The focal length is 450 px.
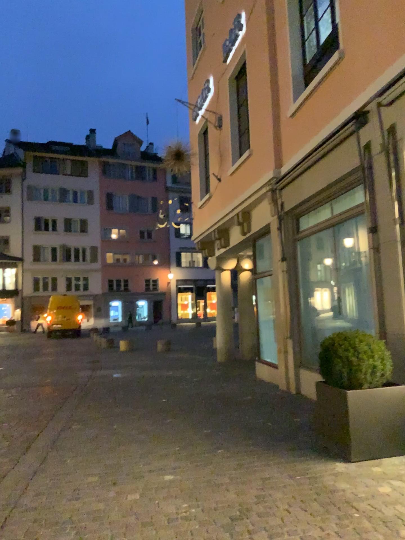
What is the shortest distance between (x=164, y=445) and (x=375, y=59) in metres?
4.36

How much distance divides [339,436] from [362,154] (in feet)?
9.19

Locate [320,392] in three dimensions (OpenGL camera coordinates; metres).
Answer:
(1.11, -1.20, -4.20)

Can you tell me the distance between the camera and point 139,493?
331 centimetres

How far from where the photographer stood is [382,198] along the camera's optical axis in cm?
453

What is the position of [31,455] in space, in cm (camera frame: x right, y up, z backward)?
(-164, -185, -435)

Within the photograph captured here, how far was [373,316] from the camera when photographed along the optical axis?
15.4 feet

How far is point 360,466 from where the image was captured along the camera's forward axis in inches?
141

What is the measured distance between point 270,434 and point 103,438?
177 cm

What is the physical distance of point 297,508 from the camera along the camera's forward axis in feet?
9.58

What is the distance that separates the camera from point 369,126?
456 cm

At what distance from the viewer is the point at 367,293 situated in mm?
4777

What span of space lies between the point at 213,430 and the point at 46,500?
205 centimetres

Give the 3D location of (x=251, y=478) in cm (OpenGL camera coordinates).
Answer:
(38, -165, -347)

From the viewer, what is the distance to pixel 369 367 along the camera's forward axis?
155 inches

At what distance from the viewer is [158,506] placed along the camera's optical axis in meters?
3.06
